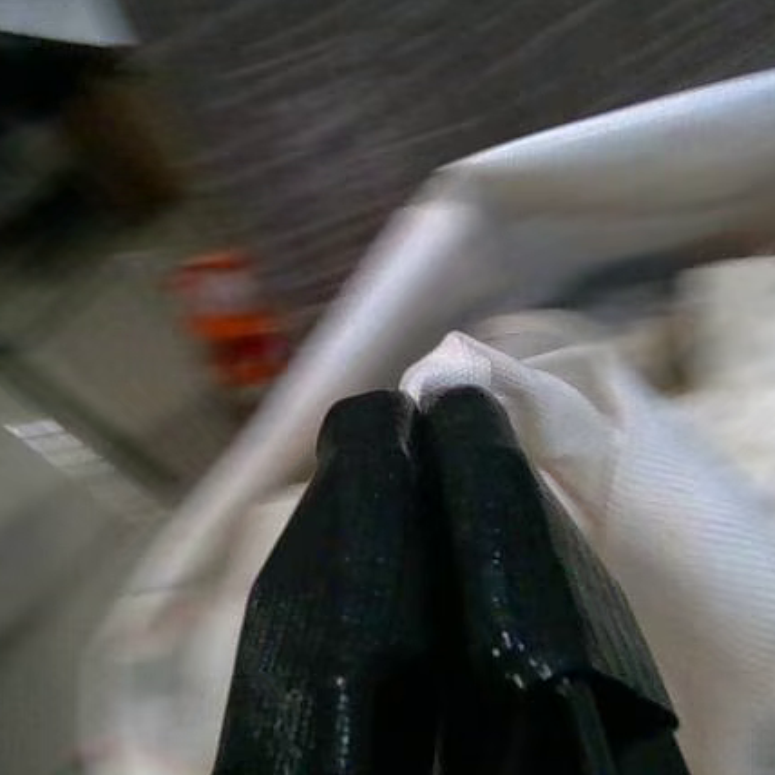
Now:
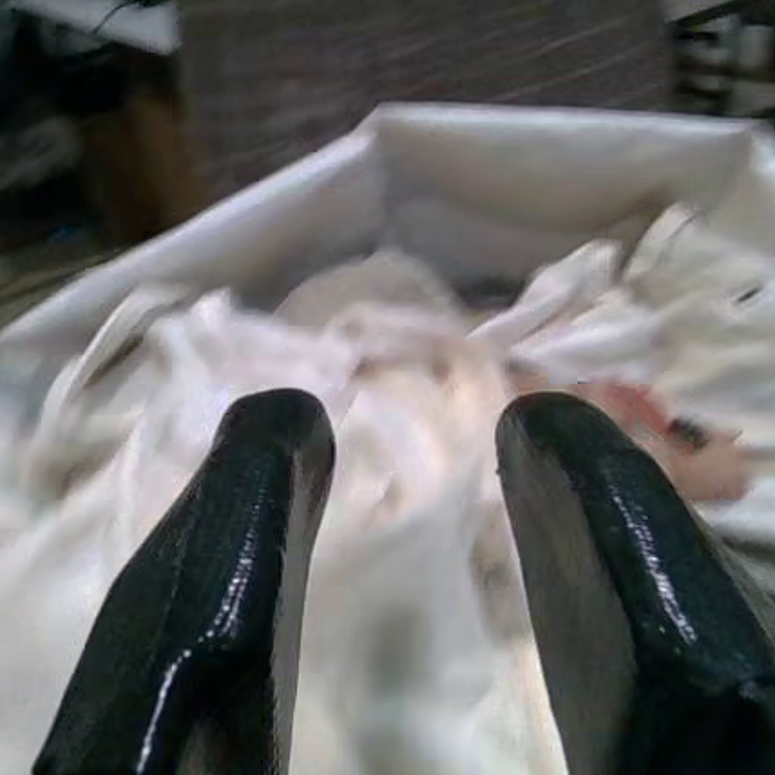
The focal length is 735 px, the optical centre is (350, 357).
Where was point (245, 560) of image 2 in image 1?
on the gripper
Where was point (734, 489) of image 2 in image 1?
out of view
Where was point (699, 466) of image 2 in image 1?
out of view
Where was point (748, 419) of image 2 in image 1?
out of view
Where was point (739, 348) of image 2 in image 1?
out of view
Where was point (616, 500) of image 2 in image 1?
on the gripper
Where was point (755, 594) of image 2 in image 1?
on the gripper
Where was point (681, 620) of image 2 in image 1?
on the gripper
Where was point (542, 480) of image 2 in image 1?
on the gripper
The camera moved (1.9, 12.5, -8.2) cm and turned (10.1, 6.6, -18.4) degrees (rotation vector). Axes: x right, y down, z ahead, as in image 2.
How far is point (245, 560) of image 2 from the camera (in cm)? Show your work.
Match in image 1: it moves with the camera, so can't triangulate
Depth ~ 6.5 cm
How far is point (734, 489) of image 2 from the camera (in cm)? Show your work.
Match in image 1: out of view, so can't triangulate
Depth ~ 21.7 cm
